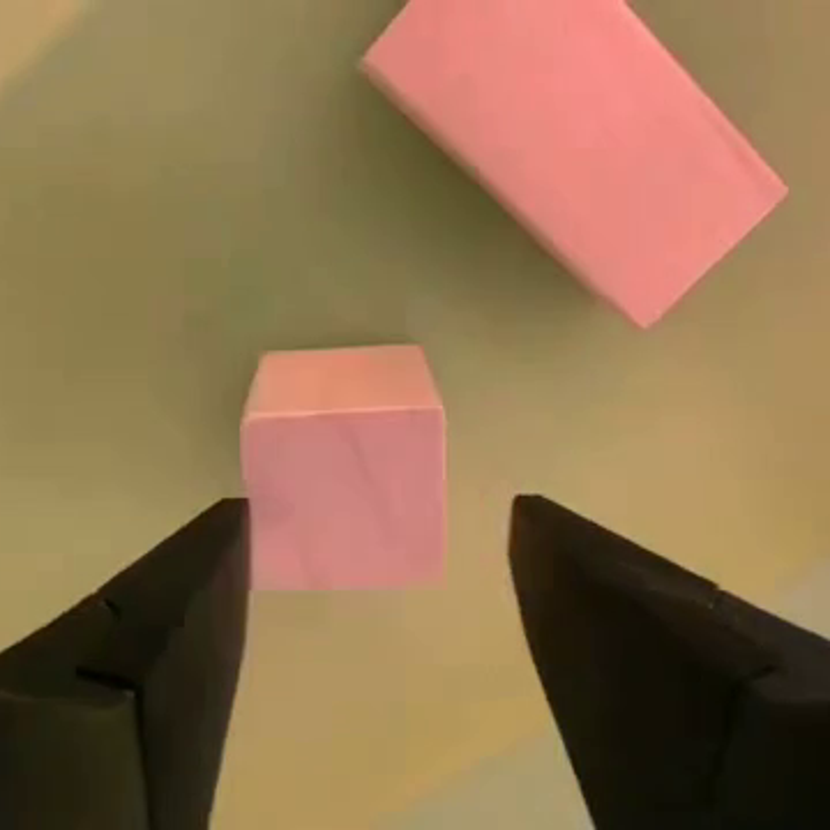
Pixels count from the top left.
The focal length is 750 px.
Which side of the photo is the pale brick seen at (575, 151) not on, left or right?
left
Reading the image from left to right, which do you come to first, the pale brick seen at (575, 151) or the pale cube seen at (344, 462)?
the pale cube
